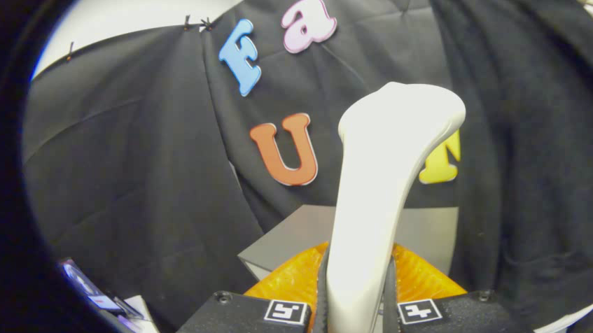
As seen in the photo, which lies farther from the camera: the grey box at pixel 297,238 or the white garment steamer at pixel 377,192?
That's the grey box.
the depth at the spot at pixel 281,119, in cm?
Close to 84 cm.
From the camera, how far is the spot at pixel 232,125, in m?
About 0.96 m from the camera.
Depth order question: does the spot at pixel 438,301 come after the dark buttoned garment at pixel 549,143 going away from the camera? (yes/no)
No.
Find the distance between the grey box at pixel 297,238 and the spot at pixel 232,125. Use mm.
I'd say 647 mm.
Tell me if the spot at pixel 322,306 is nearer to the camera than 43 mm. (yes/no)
No.
